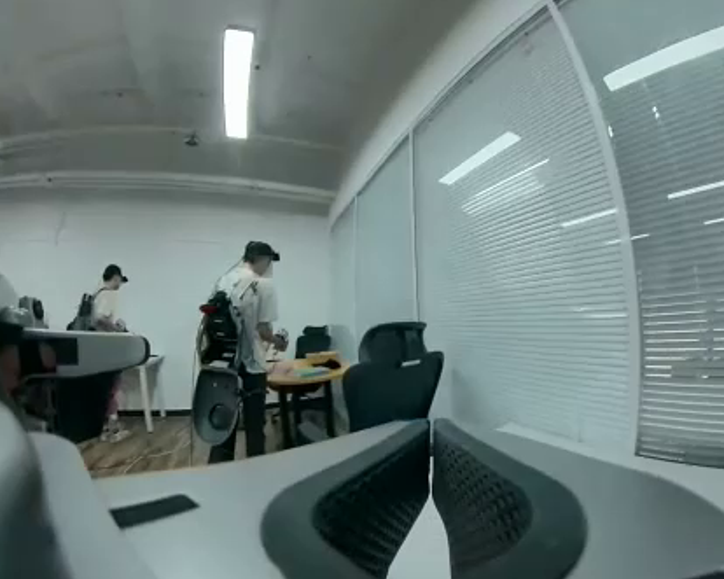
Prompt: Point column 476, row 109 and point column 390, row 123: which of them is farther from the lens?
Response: Point column 390, row 123.

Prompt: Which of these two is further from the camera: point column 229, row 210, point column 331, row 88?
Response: Point column 229, row 210.

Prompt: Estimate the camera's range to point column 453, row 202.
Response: 107 cm.

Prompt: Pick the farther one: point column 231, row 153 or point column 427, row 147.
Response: Point column 231, row 153.

